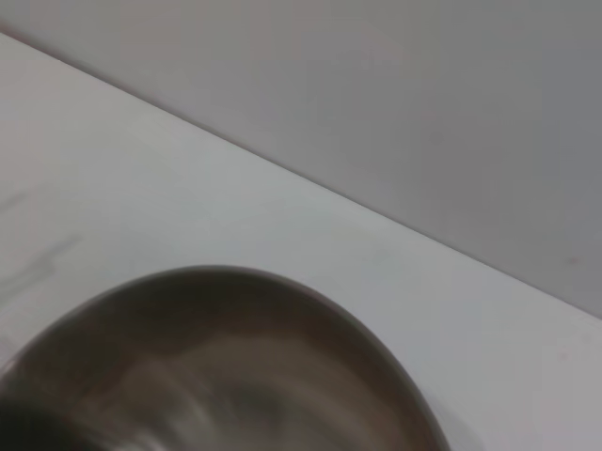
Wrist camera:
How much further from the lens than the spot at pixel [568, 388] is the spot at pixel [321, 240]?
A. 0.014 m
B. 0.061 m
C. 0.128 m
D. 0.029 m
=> B. 0.061 m
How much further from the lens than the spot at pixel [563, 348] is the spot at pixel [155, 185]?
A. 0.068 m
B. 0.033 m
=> A. 0.068 m
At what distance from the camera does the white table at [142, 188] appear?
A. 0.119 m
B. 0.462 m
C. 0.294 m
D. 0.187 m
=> B. 0.462 m
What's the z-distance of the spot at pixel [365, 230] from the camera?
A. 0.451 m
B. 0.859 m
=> A. 0.451 m
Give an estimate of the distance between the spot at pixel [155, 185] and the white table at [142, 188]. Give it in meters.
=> 0.011 m
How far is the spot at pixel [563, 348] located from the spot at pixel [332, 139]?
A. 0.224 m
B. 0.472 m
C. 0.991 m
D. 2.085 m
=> A. 0.224 m
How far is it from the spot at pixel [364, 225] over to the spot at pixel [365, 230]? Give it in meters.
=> 0.005 m
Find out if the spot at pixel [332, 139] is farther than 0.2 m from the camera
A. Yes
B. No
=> A. Yes
